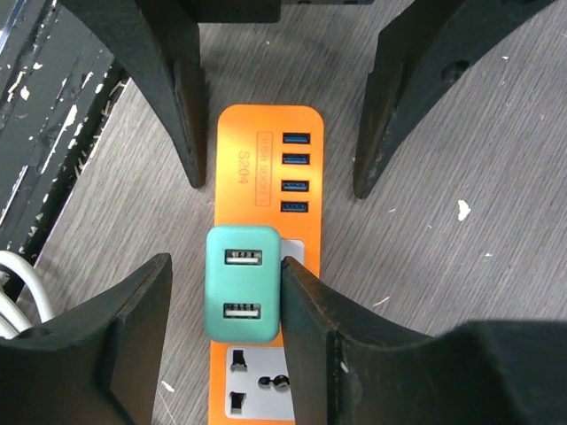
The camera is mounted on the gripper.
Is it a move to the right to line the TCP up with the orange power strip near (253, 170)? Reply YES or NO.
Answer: YES
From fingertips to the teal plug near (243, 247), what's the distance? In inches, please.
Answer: ~0.9 inches
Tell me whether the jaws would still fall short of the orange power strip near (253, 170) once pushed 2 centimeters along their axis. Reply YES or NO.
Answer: YES
